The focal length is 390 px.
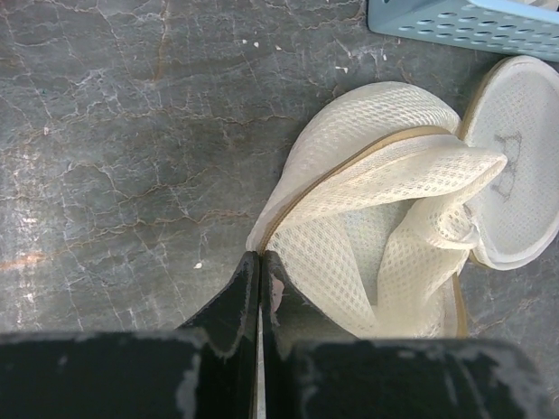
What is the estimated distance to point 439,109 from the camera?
213 millimetres

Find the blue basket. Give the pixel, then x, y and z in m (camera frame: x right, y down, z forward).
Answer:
[491,35], at (0.130, -0.106, 0.242)

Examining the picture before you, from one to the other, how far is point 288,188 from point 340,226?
3.2 centimetres

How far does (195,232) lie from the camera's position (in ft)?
0.739

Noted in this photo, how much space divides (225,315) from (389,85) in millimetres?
175

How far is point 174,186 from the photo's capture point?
21.7 cm

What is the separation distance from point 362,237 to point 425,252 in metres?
0.037

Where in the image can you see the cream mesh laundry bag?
(365, 202)

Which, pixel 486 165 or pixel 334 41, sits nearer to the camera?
pixel 486 165

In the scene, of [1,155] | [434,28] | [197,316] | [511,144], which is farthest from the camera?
[511,144]

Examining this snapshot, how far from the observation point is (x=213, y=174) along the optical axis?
0.738 feet

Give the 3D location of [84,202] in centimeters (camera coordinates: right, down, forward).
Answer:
(-10.2, -0.4, 19.9)

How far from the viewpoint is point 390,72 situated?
0.263 m

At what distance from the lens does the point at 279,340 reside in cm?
7.0

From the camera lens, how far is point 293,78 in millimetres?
236

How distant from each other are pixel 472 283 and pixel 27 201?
0.319 meters

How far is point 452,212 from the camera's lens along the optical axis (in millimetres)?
217

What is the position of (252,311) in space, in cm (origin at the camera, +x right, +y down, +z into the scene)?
(-0.7, 2.4, 9.2)

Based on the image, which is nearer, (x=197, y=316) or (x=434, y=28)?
(x=197, y=316)
